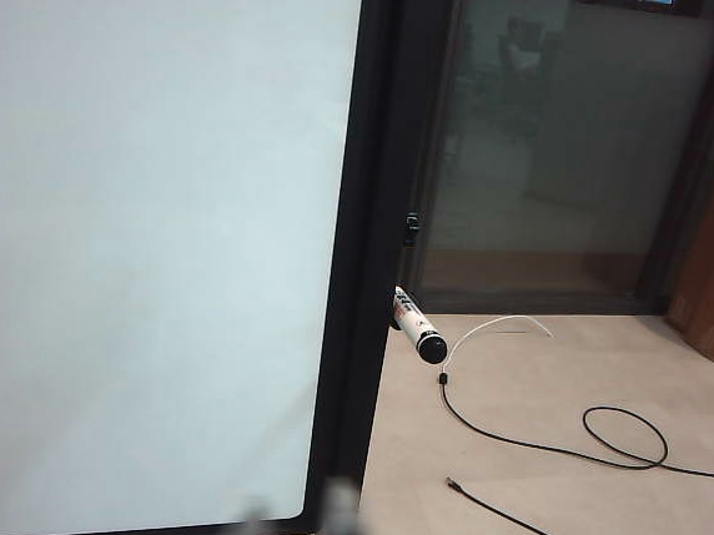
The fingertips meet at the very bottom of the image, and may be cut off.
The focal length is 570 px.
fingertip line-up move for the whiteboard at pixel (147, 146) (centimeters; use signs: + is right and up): [-9.4, 0.1]
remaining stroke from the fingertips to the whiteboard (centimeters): 20.7
